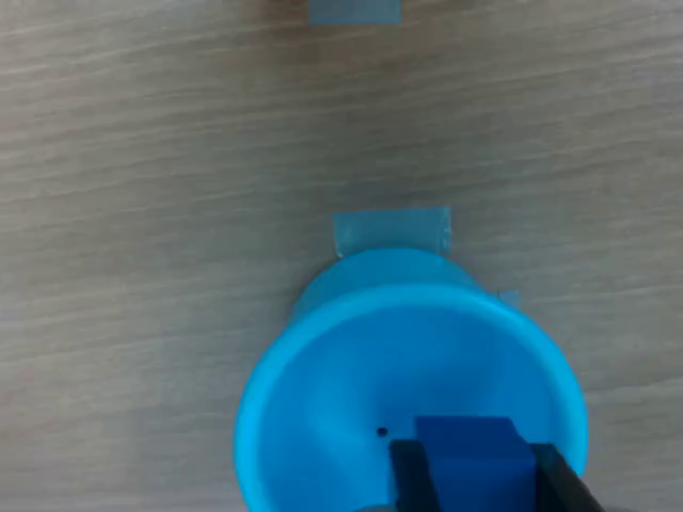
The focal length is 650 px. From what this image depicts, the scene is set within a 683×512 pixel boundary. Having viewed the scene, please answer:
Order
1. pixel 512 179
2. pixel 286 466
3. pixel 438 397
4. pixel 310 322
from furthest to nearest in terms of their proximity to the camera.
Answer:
1. pixel 438 397
2. pixel 512 179
3. pixel 286 466
4. pixel 310 322

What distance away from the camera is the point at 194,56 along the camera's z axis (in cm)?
22.9

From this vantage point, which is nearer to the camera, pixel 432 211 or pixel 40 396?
pixel 432 211

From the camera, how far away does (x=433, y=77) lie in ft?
0.755

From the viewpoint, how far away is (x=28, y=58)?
230 mm

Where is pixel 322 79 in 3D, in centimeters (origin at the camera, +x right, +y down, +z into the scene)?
(-0.6, -6.3, 23.1)

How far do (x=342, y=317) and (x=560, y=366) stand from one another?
0.061 metres

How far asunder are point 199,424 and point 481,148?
15.6 centimetres

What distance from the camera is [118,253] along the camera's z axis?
0.249 m

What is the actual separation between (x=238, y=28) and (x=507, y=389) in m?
0.158

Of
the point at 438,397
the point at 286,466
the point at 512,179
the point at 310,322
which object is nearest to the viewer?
the point at 310,322

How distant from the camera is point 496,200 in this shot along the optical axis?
24.2 cm

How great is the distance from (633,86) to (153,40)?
0.168 metres

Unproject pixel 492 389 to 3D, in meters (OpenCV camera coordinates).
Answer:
(0.057, 0.050, 0.245)

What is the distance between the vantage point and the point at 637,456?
0.886 feet

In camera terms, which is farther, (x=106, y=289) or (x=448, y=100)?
(x=106, y=289)

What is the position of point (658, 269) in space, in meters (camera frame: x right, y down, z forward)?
(0.120, 0.004, 0.248)

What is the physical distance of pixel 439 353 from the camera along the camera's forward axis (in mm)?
255

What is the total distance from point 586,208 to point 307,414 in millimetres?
130

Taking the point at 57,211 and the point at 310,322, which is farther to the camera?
the point at 57,211

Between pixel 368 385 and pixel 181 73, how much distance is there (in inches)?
5.40

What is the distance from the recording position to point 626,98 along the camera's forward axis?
0.232 meters

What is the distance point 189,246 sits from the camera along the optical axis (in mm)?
247
